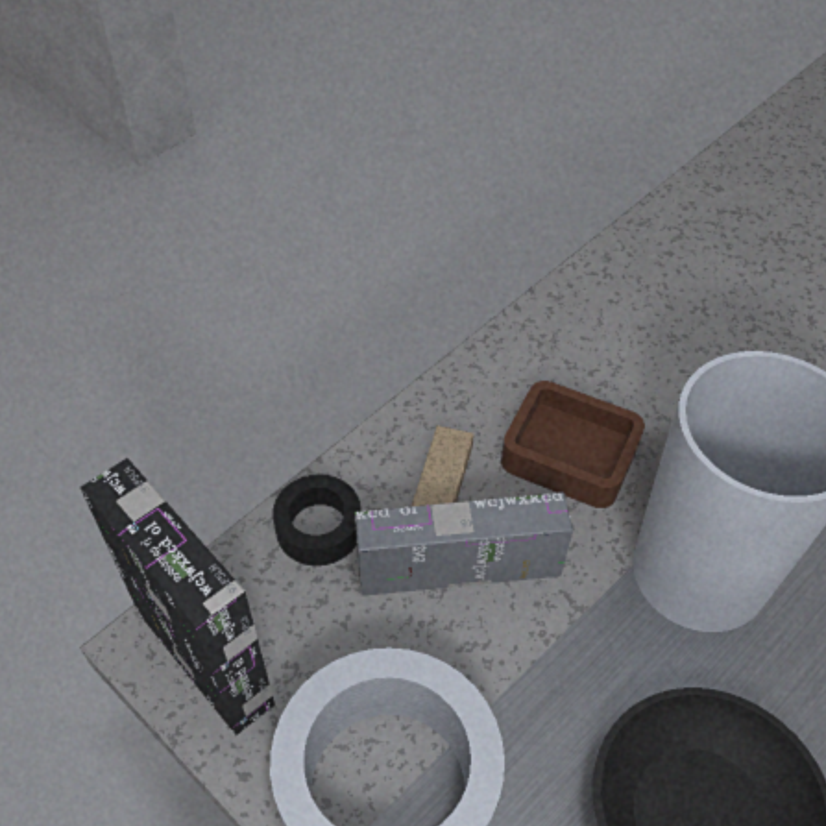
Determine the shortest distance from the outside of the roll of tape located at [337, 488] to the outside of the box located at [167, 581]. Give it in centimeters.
5.9
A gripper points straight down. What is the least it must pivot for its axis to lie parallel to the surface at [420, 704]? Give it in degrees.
0
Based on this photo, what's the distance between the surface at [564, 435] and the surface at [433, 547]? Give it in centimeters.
13.9
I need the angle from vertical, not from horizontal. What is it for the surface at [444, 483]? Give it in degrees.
90
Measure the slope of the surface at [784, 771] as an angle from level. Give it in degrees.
46
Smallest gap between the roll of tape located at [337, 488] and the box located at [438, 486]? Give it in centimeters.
2.7
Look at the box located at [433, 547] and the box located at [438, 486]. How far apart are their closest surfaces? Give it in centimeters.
0.8
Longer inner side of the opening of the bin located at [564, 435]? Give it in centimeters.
6.1
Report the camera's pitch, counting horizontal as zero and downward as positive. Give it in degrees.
52
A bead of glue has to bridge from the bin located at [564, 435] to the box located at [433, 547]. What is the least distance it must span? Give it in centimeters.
3.2
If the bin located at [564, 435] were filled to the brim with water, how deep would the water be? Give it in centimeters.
1.6
